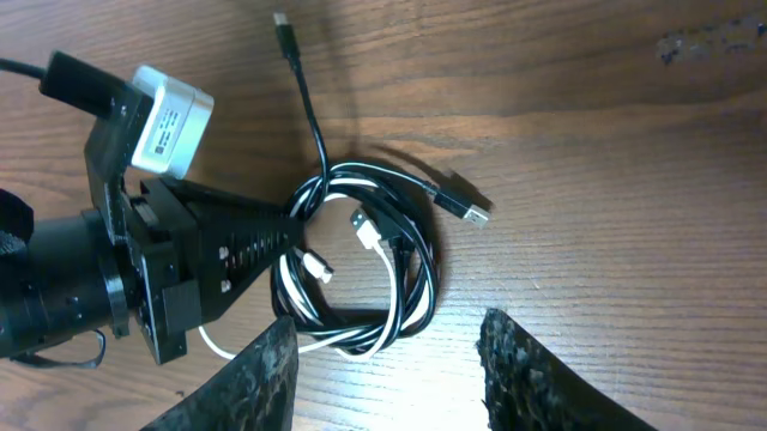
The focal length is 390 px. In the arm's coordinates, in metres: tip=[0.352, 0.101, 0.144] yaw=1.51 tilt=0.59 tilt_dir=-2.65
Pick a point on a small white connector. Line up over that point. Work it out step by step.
Small white connector: at (368, 234)
Going straight down, the gripper lands at: (464, 286)
Offset right in the picture ≈ -0.059 m
Offset up in the picture ≈ 0.032 m
Picture right, in the arm's axes = (cos(yaw), sin(yaw)) = (cos(1.51), sin(1.51)) = (0.061, 0.998)
Picture up, in the arm's axes = (-sin(yaw), cos(yaw)) = (-0.998, 0.061)
Move = offset right · picture right + offset up · picture up = -0.059 · (0.061, 0.998) + 0.032 · (-0.998, 0.061) = (-0.036, -0.057) m
Goal = tip + move = (0.352, 0.101) + (-0.036, -0.057) = (0.316, 0.044) m
Length of the move = √((-0.036)² + (-0.057)²) = 0.067 m
Lined up before the move (within 0.02 m)? 0.067 ≥ 0.02, so no
